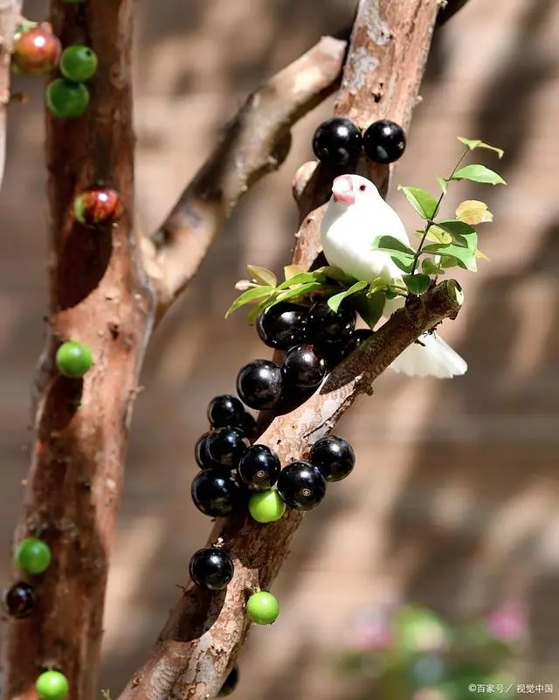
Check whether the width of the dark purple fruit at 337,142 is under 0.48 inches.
no
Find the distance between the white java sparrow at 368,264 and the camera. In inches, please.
Somewhere near 25.0 inches.
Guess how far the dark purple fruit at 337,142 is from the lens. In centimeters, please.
It's 69.4 centimeters away.
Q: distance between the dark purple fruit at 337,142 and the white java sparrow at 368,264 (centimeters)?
It comes to 9.6 centimeters.
